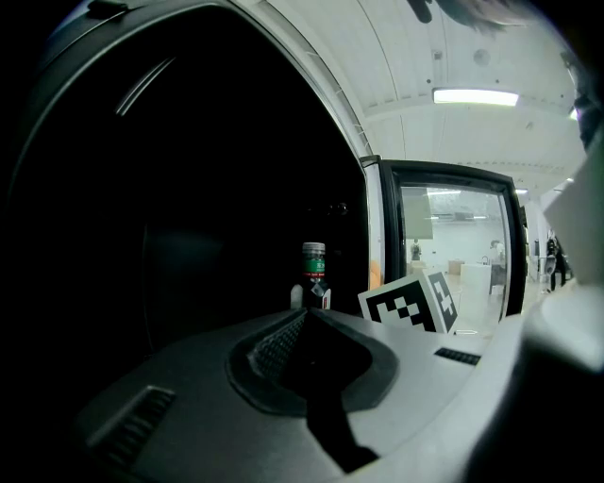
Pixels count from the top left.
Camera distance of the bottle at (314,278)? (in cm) 23.0cm
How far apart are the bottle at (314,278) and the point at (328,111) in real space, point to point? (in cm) 23.6cm
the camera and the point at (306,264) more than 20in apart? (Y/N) N
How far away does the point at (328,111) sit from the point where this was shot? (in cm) 13.2cm
